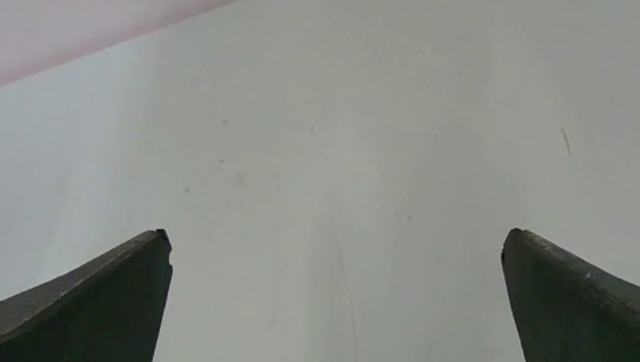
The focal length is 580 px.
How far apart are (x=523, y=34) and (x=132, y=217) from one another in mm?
436

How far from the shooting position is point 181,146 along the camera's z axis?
645 millimetres

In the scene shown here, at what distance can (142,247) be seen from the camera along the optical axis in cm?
13.0

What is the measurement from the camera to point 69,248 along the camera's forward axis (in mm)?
641

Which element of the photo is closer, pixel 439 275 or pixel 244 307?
pixel 439 275

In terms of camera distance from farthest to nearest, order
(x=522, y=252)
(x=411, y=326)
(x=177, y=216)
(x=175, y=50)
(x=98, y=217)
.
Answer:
1. (x=175, y=50)
2. (x=98, y=217)
3. (x=177, y=216)
4. (x=411, y=326)
5. (x=522, y=252)

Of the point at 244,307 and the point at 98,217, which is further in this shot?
the point at 98,217

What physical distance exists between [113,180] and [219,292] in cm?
22.6

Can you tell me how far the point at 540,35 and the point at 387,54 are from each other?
0.485 ft

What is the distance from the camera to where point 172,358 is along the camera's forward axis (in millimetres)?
514

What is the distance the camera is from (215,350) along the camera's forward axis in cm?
50.0

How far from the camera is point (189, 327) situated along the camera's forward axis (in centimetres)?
52.3

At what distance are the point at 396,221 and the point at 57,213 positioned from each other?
16.46 inches

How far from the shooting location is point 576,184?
1.425 feet

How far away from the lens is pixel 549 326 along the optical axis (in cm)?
11.7

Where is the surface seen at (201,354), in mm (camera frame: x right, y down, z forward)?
(-102, 151, 504)

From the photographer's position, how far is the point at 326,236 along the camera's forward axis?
0.507m

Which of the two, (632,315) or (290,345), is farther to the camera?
(290,345)

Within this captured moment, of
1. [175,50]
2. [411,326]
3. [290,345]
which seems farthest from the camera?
[175,50]

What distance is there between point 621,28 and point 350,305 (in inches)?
12.94

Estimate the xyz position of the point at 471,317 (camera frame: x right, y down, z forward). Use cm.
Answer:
(11.1, 10.0, 42.0)

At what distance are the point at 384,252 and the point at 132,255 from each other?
367 mm

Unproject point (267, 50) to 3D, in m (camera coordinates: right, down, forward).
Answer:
(-0.060, -0.150, 0.663)
